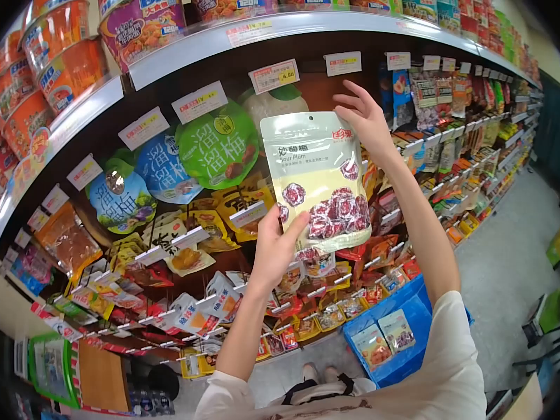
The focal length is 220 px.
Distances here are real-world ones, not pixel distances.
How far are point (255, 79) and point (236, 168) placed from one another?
19.8 cm

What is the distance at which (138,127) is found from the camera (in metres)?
0.266

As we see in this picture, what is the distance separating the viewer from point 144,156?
0.366 metres

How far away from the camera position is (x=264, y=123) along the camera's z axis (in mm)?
324

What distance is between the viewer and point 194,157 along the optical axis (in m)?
0.382

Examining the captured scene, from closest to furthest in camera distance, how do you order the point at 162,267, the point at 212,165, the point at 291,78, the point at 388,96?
the point at 291,78 < the point at 212,165 < the point at 388,96 < the point at 162,267

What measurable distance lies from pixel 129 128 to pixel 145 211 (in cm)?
19.4

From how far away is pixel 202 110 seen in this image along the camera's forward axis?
29.9cm

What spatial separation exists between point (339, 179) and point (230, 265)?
0.534 metres

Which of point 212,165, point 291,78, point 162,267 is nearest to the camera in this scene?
point 291,78

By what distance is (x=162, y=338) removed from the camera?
89.2 centimetres

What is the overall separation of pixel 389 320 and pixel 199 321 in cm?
98.2

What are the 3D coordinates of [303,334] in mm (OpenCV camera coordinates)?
(160, 812, 1229)

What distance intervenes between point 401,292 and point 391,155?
2.772 ft

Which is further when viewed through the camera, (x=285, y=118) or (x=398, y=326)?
(x=398, y=326)

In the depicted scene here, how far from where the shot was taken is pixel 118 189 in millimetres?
336

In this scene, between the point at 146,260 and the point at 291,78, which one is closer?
the point at 291,78

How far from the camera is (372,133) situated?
0.992 ft

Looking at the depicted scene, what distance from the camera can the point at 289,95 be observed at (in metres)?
0.386

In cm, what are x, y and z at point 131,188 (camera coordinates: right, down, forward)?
(-29.4, -4.6, 35.1)

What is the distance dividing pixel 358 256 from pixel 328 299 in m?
0.489

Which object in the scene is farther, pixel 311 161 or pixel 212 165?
pixel 212 165

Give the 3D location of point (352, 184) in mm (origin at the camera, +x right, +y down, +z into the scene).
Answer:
(119, -43, 337)
